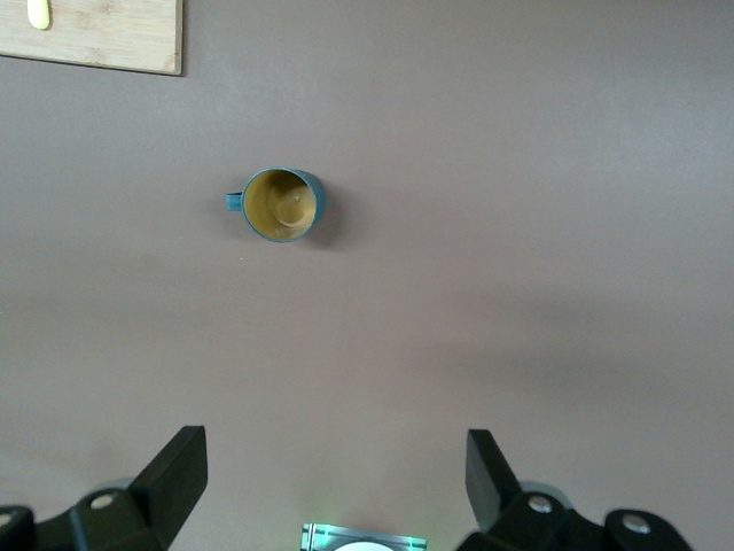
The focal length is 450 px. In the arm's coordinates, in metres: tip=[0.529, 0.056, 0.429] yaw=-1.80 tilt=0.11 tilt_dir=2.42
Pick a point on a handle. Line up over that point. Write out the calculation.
Handle: pixel (233, 203)
Going straight down, the gripper lands at: (374, 254)
Gap right in the picture: about -0.155 m
Gap up in the picture: about 0.072 m
Picture right, in the arm's axes = (cos(yaw), sin(yaw)) = (cos(-1.80), sin(-1.80)) = (-0.227, -0.974)
Picture up, in the arm's axes = (-sin(yaw), cos(yaw)) = (0.974, -0.227)
Move = gap right * picture right + gap up * picture up = -0.155 * (-0.227, -0.974) + 0.072 * (0.974, -0.227) = (0.105, 0.135) m
New position = tip + move = (0.529, 0.056) + (0.105, 0.135) = (0.634, 0.191) m
Distance to move = sqrt(0.105^2 + 0.135^2) = 0.171 m
Lined up before the move (within 0.02 m)? 0.171 >= 0.02, so no
